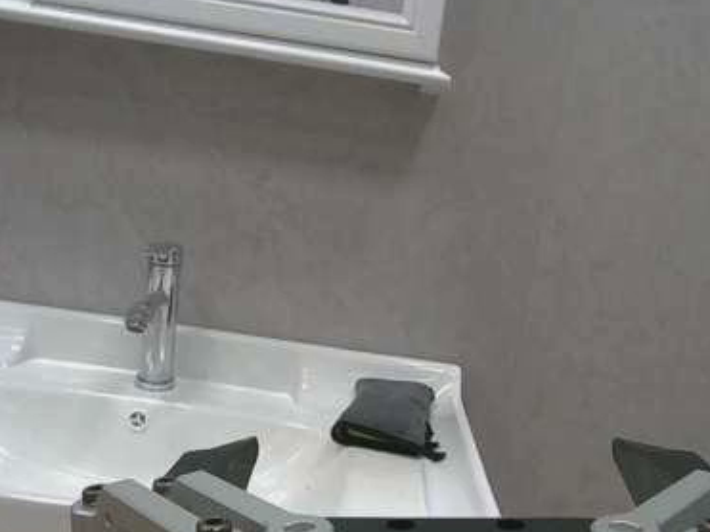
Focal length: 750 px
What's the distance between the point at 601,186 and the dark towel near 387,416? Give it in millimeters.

430 mm

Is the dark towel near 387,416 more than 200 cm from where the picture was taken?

No

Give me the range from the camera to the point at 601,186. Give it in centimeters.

100.7 cm

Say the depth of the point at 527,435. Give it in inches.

41.5 in

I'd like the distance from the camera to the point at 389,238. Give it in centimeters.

103.2 cm

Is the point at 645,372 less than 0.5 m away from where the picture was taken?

No

